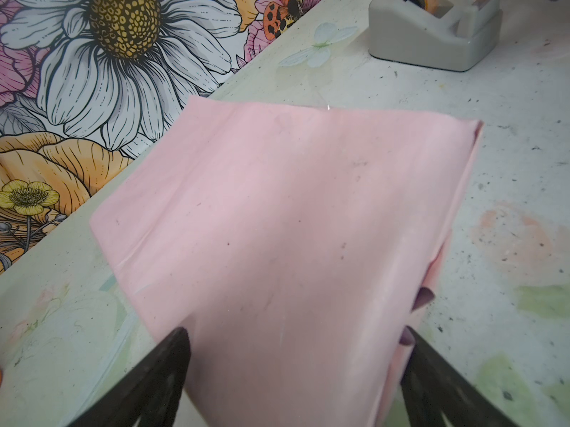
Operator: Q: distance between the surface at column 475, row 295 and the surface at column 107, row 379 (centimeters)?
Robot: 27.3
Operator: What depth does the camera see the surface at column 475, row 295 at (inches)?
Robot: 5.2
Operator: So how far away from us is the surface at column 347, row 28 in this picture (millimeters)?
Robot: 334
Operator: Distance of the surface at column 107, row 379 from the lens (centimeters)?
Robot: 20.4
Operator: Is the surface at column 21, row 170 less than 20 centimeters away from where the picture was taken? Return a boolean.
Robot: False
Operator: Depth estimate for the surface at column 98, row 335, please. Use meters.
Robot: 0.232
